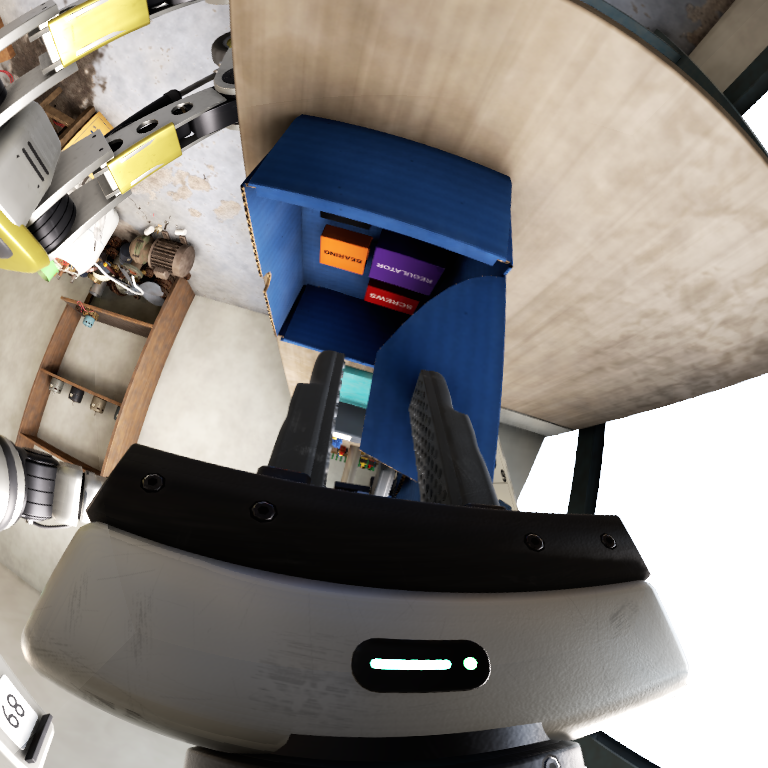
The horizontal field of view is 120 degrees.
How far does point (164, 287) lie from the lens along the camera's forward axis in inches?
78.03

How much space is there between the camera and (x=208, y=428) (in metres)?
2.203

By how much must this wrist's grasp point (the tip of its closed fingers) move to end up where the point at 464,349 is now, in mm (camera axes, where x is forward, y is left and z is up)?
(16, -40, 15)

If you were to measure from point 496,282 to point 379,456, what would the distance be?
10.6 centimetres

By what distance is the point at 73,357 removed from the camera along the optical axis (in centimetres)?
209.3

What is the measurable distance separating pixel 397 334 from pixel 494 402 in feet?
0.179

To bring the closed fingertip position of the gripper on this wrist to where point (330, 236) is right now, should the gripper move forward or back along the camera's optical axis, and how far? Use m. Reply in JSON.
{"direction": "forward", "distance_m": 0.121}

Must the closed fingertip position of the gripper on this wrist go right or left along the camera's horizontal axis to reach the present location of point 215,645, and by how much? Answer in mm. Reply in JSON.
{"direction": "left", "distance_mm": 18}

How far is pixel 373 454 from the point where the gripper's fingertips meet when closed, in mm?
31

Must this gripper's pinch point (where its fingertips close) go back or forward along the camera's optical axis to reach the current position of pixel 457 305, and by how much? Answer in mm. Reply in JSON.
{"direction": "forward", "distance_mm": 23}

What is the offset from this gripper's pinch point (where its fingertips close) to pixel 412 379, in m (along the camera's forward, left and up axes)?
(0.011, -0.015, 0.001)

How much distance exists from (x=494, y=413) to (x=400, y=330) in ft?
0.190

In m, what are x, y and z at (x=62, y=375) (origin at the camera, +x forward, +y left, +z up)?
(2.041, 2.441, 0.065)

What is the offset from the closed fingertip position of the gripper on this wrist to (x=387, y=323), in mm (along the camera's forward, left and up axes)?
(228, -6, 62)

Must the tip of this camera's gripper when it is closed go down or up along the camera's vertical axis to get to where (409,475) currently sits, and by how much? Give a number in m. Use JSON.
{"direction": "down", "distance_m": 0.040}

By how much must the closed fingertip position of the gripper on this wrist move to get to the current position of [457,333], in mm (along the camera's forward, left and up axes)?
(18, -37, 23)

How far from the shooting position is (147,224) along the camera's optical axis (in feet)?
5.303

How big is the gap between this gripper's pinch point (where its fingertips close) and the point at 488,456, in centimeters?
5.8

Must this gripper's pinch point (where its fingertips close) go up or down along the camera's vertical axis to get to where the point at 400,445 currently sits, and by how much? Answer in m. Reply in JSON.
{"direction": "down", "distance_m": 0.027}

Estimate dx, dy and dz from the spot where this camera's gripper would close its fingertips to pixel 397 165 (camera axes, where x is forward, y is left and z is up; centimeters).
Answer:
(2.3, -1.0, 11.8)
